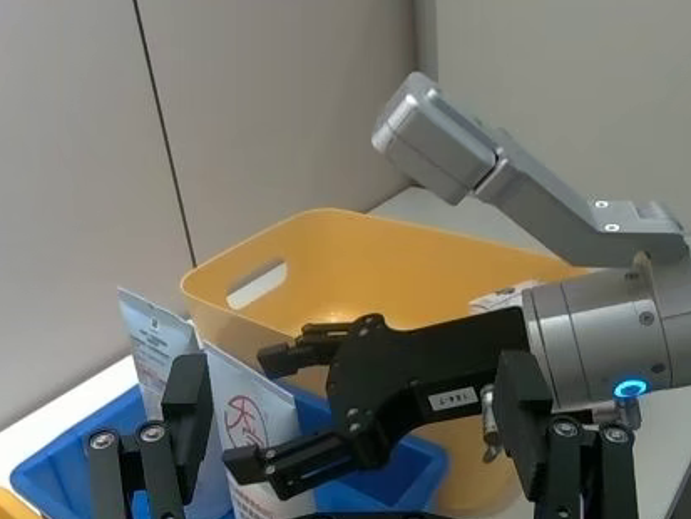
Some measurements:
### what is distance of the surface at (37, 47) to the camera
50.5 centimeters

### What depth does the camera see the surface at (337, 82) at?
85.4 centimeters

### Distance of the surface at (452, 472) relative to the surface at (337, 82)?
56.9 centimeters

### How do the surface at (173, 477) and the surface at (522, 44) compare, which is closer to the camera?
The surface at (173, 477)

